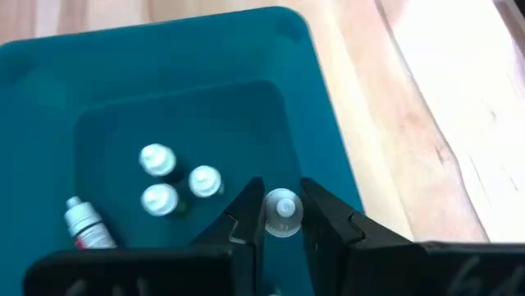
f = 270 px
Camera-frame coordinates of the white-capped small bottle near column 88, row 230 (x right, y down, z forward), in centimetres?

[-10.7, 5.2, 16.4]

